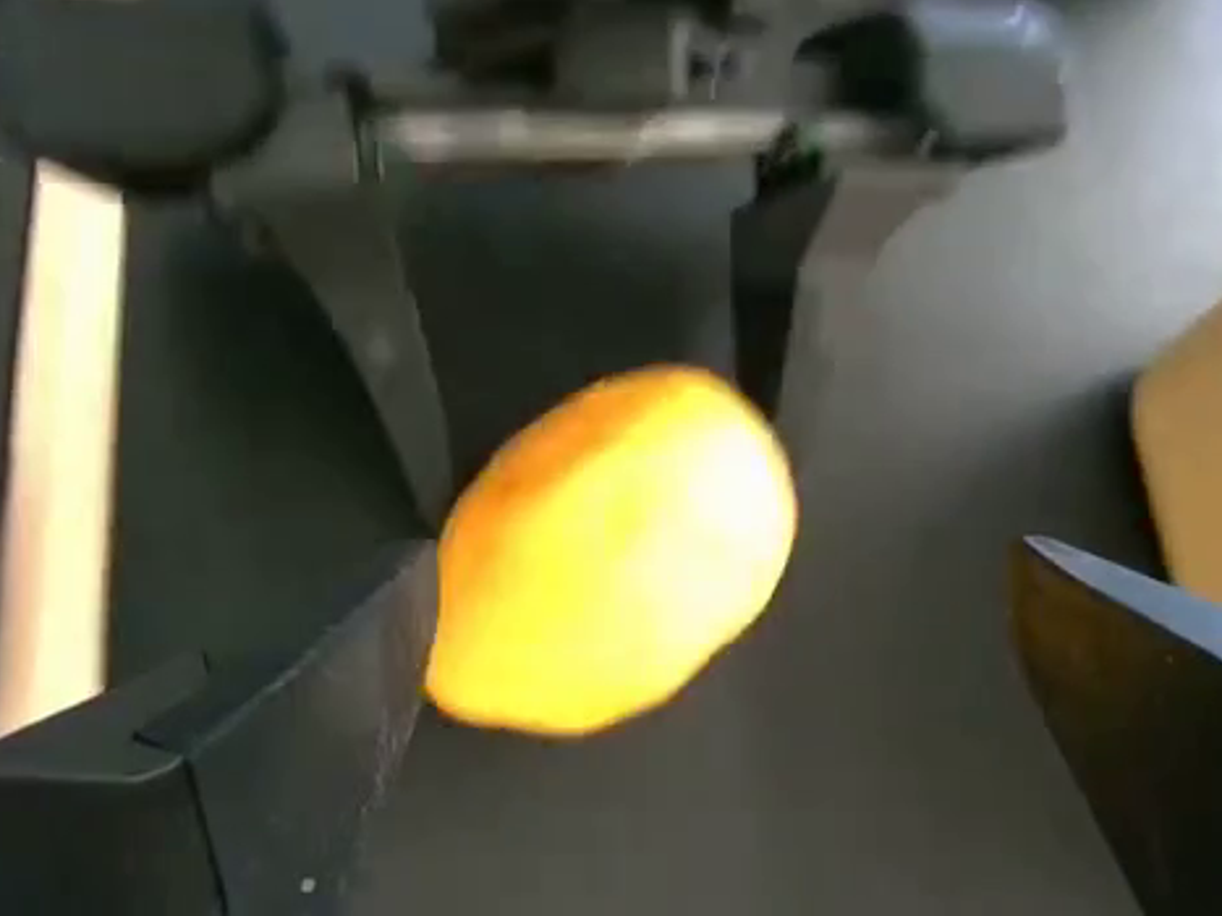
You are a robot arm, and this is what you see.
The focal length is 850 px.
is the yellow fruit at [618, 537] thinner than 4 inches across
Yes
